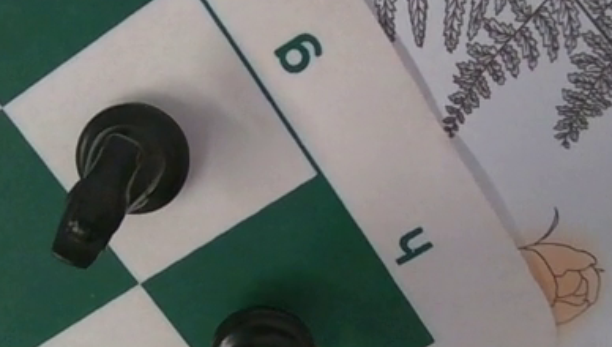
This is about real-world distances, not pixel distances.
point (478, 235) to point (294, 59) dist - 1.7 inches.
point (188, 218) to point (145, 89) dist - 0.9 inches.
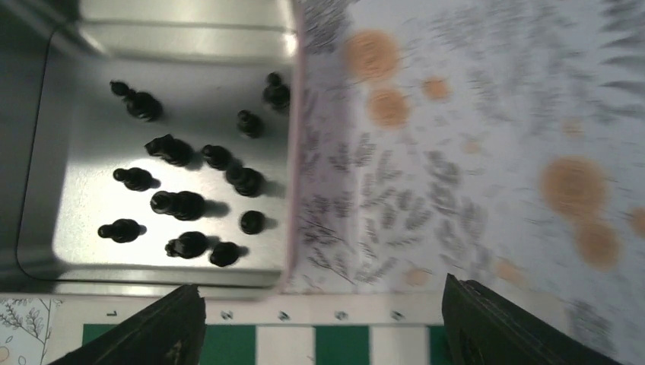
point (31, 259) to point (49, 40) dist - 5.9 inches.
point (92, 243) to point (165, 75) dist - 4.9 inches.
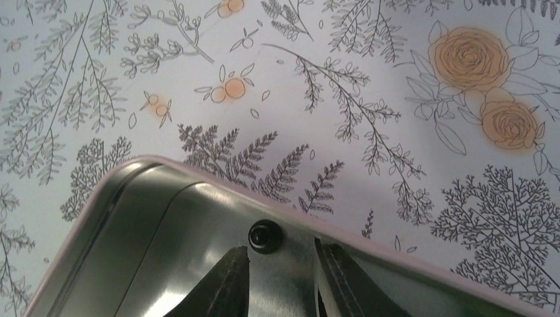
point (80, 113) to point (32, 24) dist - 3.1 inches.
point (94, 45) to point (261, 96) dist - 4.5 inches.
